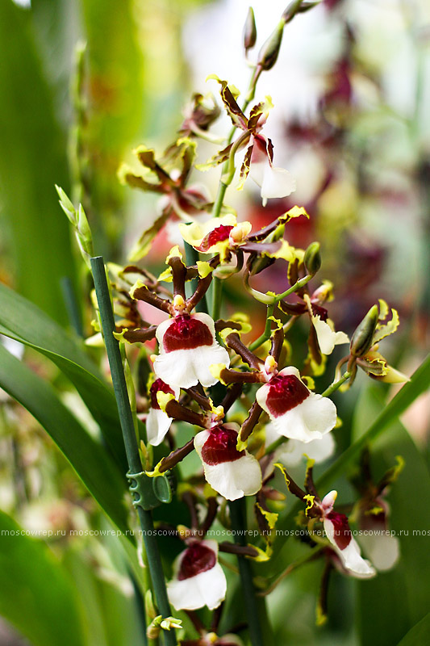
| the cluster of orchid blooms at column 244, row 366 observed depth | 34.9 cm. |
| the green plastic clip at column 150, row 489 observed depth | 33.3 cm. |
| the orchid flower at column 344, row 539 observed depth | 33.0 cm. |
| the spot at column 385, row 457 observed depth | 43.1 cm. |
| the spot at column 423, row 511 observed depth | 42.0 cm. |
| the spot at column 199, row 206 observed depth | 37.9 cm. |
